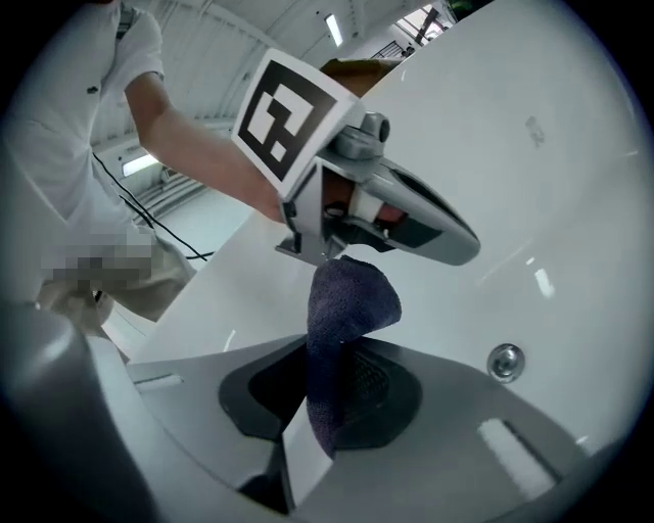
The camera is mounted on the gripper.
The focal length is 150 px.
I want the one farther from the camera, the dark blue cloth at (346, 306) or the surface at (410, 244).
surface at (410, 244)
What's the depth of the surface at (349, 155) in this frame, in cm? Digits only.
9.5
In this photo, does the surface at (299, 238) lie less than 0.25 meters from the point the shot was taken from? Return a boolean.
true
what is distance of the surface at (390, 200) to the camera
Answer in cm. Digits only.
9.2
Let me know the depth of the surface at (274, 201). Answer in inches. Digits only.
5.1
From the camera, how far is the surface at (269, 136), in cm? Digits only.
8.3
